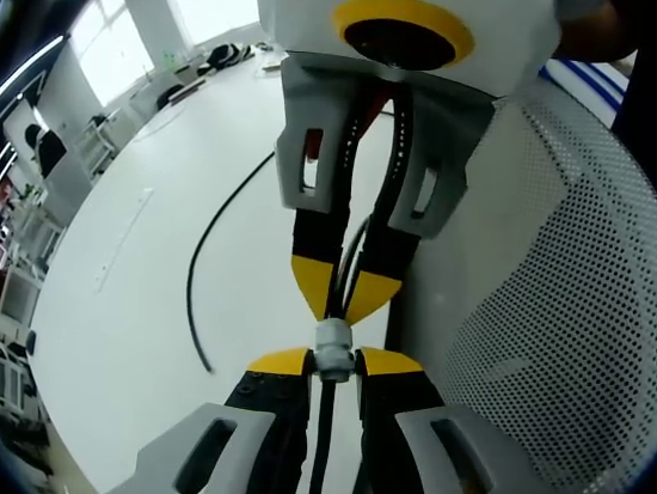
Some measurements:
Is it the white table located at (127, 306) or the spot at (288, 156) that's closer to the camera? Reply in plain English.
Pretty sure it's the spot at (288, 156).

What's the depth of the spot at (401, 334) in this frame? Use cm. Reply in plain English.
I'd say 25 cm.

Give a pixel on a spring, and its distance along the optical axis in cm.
I can't answer that: there isn't a spring in the photo.

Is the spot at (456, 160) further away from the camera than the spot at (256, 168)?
No

